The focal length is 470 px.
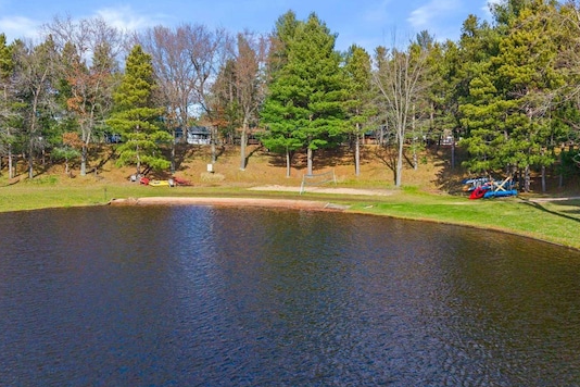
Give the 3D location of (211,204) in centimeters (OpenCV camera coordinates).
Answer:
(-614, 88, 3612)

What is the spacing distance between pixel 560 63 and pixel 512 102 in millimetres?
4301

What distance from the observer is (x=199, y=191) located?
42.1 m

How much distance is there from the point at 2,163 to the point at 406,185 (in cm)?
4582

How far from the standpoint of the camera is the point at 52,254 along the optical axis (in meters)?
19.3

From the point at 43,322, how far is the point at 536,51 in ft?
122

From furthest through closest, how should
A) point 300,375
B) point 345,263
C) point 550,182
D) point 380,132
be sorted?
1. point 380,132
2. point 550,182
3. point 345,263
4. point 300,375

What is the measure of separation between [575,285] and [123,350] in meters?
14.5

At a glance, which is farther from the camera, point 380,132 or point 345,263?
point 380,132

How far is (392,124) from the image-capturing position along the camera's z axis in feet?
168

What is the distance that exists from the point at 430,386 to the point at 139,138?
43715mm

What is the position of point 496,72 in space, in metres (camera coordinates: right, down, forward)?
(16.50, -9.68, 37.38)

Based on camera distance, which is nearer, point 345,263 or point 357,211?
point 345,263

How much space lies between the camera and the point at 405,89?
4549 cm

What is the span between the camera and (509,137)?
37.5 m

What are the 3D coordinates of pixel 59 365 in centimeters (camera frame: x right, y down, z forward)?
(-496, 370, 997)

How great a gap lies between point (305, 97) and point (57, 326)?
41.7 meters

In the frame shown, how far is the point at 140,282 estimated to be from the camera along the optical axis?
15822 millimetres

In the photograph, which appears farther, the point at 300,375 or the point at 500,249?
the point at 500,249

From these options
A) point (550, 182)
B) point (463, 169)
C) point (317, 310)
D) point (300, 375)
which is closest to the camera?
point (300, 375)

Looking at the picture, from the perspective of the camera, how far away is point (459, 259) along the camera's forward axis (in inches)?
776

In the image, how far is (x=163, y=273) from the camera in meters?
16.9

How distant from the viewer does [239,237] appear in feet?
77.4
